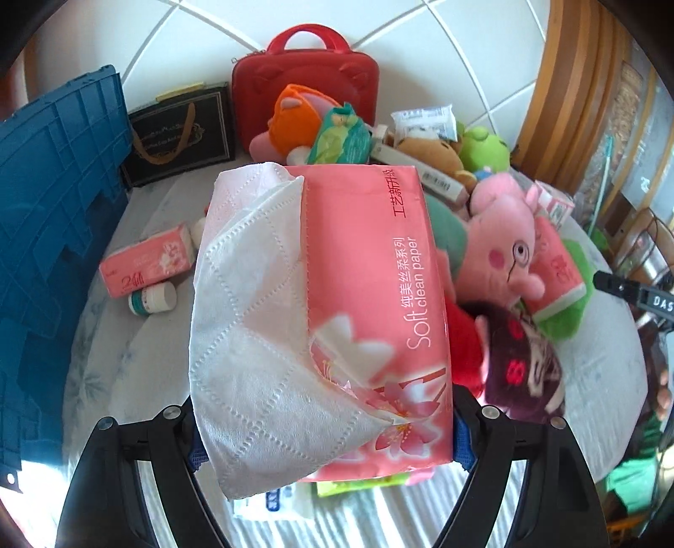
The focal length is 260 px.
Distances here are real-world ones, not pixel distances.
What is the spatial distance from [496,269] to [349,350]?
18.5 cm

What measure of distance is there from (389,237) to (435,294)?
2.6 cm

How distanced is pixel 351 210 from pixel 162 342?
0.262 meters

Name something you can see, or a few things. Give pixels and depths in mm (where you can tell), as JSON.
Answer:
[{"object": "pink tissue pack", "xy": [371, 304], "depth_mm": 84}, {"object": "loose white tissue sheet", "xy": [249, 337], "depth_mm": 68}, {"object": "blue container", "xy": [50, 235]}, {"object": "table", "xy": [139, 350], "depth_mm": 230}, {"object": "white bottle", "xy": [152, 297], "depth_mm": 244}]

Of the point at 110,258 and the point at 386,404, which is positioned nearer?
the point at 386,404

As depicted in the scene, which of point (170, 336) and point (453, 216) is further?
point (170, 336)

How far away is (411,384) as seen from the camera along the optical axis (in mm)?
79

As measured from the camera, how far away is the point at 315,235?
89 millimetres

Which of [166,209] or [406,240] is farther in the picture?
[166,209]

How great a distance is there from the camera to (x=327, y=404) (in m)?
0.063

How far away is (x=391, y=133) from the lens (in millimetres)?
363

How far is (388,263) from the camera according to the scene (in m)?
0.088

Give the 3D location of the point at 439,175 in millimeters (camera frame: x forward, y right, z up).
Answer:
(256, 121, 126)

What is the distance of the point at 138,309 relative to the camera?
0.802ft

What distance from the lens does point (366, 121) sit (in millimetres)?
462

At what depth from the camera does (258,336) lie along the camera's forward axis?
2.71 inches

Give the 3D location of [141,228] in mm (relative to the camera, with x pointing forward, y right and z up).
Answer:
(347, -325, 102)

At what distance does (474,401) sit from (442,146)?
350 mm
